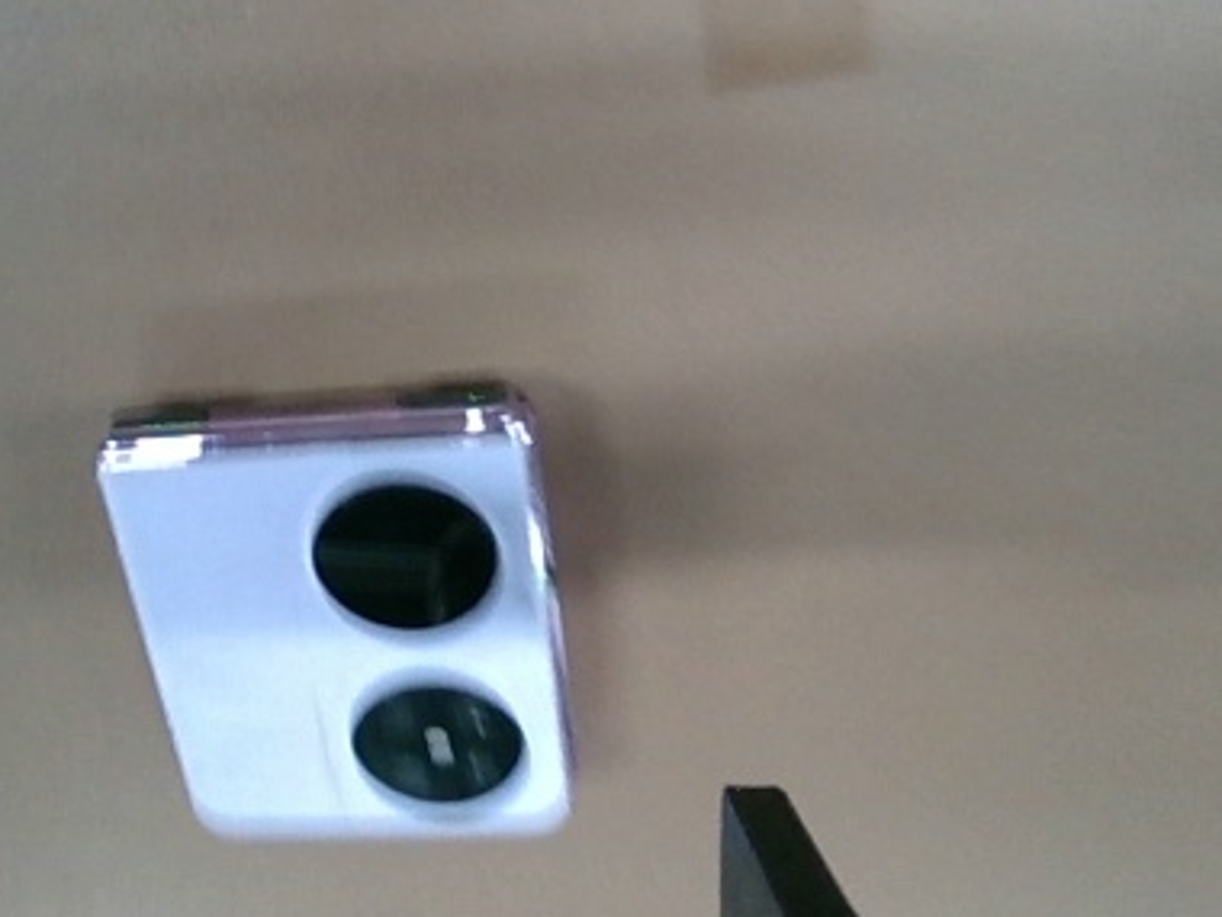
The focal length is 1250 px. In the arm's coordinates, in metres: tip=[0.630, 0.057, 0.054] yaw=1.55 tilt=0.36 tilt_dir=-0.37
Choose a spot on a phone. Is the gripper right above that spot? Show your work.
Phone: pixel (339, 561)
Going straight down, the gripper lands at: (412, 596)
Gap right in the picture ≈ -0.012 m
Gap up in the picture ≈ 0.006 m
Picture right, in the arm's axes = (cos(yaw), sin(yaw)) = (cos(1.55), sin(1.55)) = (0.021, 1.000)
Picture up, in the arm's axes = (-sin(yaw), cos(yaw)) = (-1.000, 0.021)
Move = gap right × picture right + gap up × picture up = -0.012 × (0.021, 1.000) + 0.006 × (-1.000, 0.021) = (-0.006, -0.012) m
Goal = tip + move = (0.630, 0.057) + (-0.006, -0.012) = (0.624, 0.045) m
Distance to move = √((-0.006)² + (-0.012)²) = 0.013 m
Lined up (within 0.02 m)? 0.013 < 0.02, so yes
